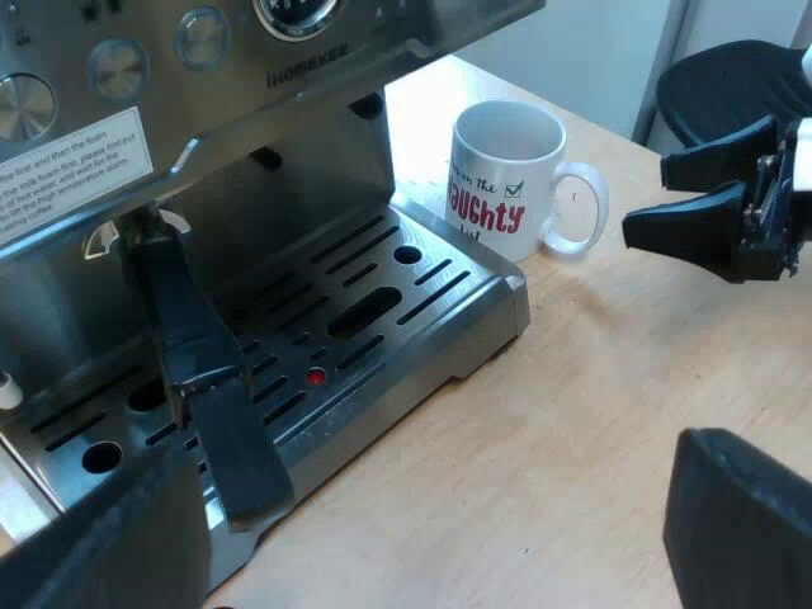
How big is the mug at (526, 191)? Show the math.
True span ~ 11.5 cm
Opposite edges: (526, 102), (526, 258)
Span in the image = 258 - 102 = 156 px
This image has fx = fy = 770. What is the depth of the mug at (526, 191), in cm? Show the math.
Depth = focal length * true span / span in the image = 770 * 11.5 / 156 = 56.8 cm
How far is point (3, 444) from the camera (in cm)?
38.9
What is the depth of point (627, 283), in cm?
57.7
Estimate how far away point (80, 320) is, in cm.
39.8
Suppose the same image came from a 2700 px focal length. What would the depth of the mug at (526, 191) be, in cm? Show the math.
Depth = focal length * true span / span in the image = 2700 * 11.5 / 156 = 199.0 cm
